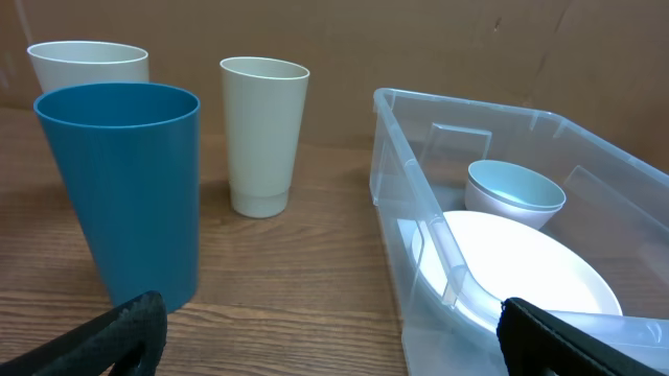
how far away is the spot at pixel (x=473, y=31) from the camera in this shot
20.7 inches
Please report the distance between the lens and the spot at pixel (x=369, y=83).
22.2 inches
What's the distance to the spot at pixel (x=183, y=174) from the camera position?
8.6 inches
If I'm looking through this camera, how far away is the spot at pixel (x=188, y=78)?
21.7 inches
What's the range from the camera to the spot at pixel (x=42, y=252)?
12.1 inches
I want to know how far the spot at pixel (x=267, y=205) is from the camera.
15.5 inches
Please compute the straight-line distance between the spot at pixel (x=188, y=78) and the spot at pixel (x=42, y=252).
13.4 inches
